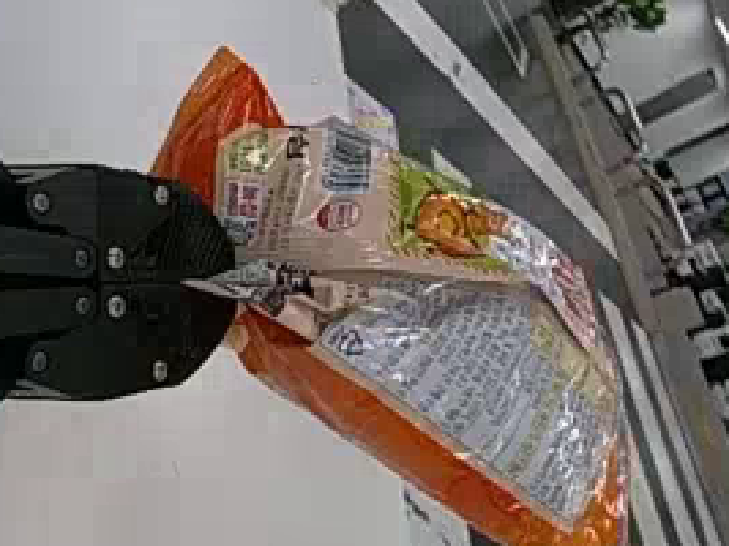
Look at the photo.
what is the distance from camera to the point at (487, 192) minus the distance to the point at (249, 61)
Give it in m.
Roughly 2.90 m.
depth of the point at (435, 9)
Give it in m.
It's about 4.16 m away.
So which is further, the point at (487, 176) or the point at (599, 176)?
I think the point at (599, 176).
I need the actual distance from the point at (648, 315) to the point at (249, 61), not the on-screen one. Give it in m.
Roughly 6.30 m in a straight line.
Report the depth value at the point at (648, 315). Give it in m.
It's about 6.01 m away.
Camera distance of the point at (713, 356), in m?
I'd estimate 7.92 m.
